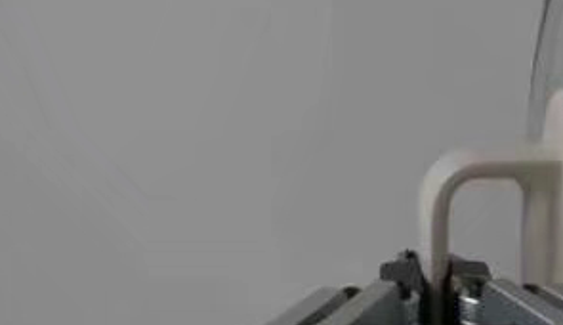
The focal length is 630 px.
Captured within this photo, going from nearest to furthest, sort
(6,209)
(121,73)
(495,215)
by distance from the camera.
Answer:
(495,215) → (121,73) → (6,209)

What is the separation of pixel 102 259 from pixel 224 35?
0.286m

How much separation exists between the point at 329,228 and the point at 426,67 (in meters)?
0.192

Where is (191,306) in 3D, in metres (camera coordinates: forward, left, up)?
(0.717, 0.092, -0.154)

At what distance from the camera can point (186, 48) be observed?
0.620 meters

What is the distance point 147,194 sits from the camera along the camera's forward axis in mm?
685

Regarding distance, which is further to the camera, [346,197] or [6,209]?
[6,209]

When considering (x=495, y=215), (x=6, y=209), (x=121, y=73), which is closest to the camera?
(x=495, y=215)

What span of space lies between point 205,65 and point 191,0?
0.203 feet

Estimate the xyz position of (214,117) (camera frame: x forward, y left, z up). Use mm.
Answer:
(636, 63, 45)

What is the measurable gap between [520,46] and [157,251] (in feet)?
1.406

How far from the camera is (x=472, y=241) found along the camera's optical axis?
612mm

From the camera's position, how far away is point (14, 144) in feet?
2.320

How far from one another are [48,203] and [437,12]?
0.455 meters

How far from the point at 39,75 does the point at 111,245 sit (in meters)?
0.190

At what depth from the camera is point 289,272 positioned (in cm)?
67.3

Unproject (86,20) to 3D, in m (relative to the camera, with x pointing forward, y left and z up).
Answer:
(0.639, 0.184, 0.138)

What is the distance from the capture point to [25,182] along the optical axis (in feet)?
2.360

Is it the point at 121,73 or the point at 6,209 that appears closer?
the point at 121,73

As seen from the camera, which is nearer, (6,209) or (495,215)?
(495,215)

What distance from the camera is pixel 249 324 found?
27.81 inches

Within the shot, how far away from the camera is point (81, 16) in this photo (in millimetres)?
639

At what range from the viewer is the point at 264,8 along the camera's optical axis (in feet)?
1.923
